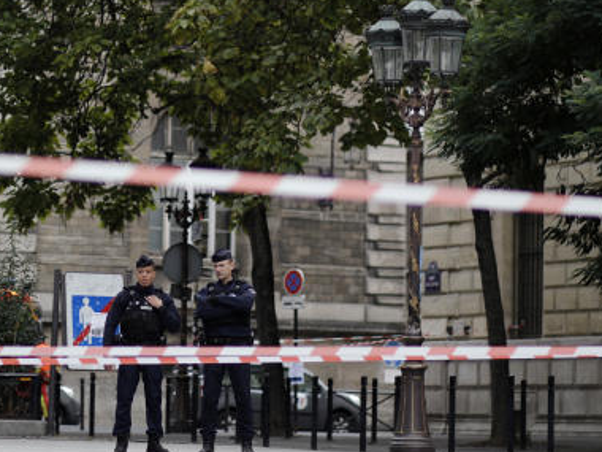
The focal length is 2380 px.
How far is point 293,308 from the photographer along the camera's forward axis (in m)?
46.1

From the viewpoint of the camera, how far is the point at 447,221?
36.6m

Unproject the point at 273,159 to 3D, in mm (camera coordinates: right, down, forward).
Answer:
(-341, -817, 29224)

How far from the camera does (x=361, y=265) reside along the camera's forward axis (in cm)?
5223

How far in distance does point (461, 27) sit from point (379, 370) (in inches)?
1058

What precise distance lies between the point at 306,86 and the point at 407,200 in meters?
16.0

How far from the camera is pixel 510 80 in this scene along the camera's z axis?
25929 mm

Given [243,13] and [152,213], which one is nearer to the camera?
[243,13]

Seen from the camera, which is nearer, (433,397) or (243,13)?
(243,13)

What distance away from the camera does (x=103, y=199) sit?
34105 mm

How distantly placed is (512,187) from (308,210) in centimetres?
2227

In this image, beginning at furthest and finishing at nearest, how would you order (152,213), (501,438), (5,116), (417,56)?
1. (152,213)
2. (5,116)
3. (501,438)
4. (417,56)

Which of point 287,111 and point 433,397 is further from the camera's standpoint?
point 433,397

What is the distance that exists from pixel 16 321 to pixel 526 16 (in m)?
8.30

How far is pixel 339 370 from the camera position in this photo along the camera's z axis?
4995 cm

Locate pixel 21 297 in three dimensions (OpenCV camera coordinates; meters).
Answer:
(-3.57, 0.91, 30.36)

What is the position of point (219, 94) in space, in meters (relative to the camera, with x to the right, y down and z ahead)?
(-1.02, -1.64, 29.59)

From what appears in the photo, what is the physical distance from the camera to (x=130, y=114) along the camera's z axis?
3292cm

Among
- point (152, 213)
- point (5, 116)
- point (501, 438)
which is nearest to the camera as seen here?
point (501, 438)

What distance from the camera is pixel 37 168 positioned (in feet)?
39.0

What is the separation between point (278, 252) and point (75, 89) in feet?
59.8

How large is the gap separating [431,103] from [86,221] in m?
22.0

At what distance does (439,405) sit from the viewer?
36.4 metres
